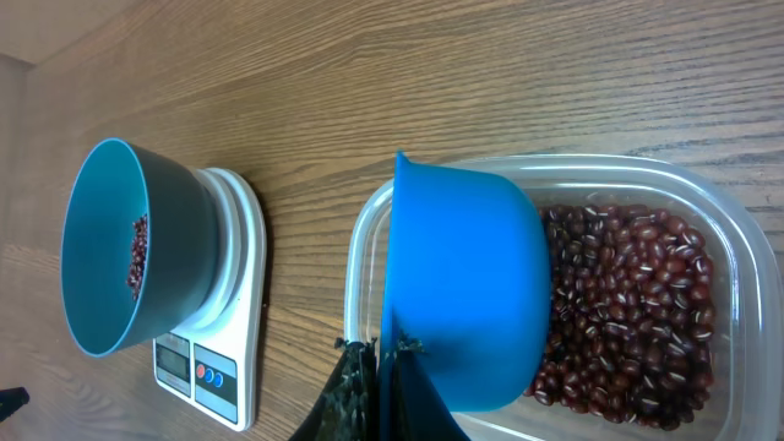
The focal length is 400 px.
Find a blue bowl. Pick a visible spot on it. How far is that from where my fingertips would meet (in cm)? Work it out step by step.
Where the fingertips would meet: pixel (388, 365), depth ≈ 9.5 cm
Blue bowl: pixel (131, 184), depth ≈ 36.4 cm
Ahead = object depth - fingertip depth = 36.4 - 9.5 = 26.9 cm
Right of the fingertips ≈ -23.7 cm
Down from the fingertips ≈ -6.7 cm
Total distance = √(ahead² + right² + down²) = √(26.9² + (-23.7)² + (-6.7)²) = 36.5 cm
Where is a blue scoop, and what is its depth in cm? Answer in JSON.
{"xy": [467, 294], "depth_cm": 10.7}
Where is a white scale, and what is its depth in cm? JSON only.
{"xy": [205, 353], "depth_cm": 35.3}
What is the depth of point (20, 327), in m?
0.72
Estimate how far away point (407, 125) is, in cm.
27.7
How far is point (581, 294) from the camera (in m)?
0.18
